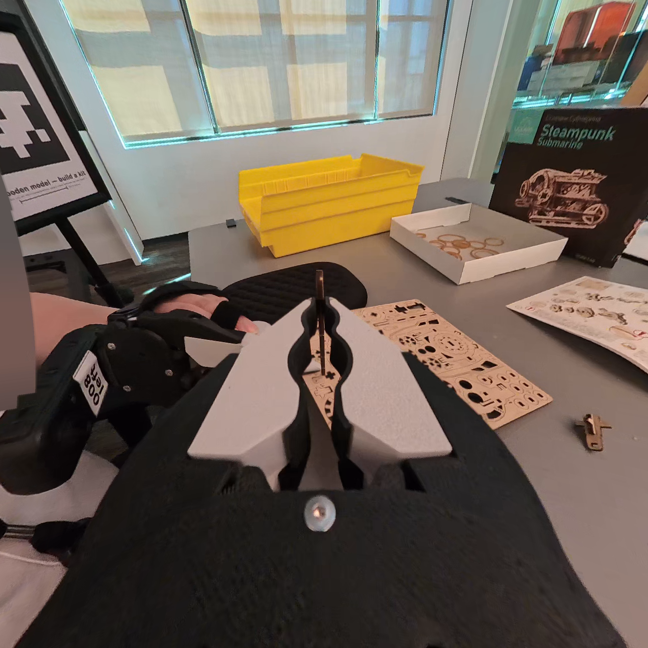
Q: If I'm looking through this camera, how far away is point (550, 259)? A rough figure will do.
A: 15 inches.
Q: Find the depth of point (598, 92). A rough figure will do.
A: 100 inches.
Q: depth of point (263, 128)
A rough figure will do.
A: 95 inches.
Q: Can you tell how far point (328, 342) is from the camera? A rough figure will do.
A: 10 inches.
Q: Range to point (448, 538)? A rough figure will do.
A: 2 inches.
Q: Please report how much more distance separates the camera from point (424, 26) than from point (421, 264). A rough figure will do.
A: 81 inches.
